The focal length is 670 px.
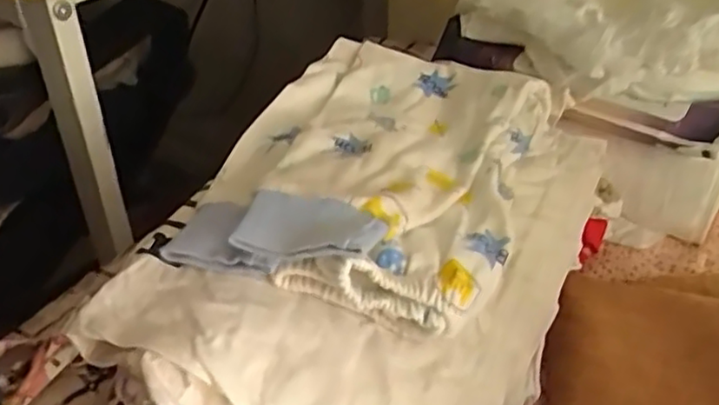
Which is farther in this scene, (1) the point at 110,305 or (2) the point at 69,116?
(2) the point at 69,116

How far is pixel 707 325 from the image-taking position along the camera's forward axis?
410mm

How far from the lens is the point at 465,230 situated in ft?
1.160

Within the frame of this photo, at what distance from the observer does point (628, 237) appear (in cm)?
52.6

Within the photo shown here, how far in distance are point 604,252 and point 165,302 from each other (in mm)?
339

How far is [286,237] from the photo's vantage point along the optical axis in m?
0.310

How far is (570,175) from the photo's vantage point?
0.448m

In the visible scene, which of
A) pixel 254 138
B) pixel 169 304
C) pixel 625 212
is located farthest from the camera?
pixel 625 212

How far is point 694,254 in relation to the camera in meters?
0.509

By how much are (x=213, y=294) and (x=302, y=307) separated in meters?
0.043

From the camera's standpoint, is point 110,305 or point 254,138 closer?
point 110,305

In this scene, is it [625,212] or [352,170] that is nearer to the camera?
[352,170]

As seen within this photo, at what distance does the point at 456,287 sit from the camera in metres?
0.316

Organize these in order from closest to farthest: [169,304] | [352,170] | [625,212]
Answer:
[169,304] → [352,170] → [625,212]

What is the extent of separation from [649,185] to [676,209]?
2.6 cm

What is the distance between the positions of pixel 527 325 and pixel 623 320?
0.097m

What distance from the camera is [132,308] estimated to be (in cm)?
31.6

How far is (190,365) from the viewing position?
284 mm

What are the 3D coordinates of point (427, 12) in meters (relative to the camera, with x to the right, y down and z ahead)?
(0.074, -0.205, 0.723)

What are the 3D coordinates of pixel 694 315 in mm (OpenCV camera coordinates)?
(210, 71, 418)

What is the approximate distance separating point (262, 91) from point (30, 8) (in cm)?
58.8

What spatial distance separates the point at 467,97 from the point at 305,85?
0.364 ft

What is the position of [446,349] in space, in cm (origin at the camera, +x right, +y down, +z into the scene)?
(4.3, 7.2, 32.6)
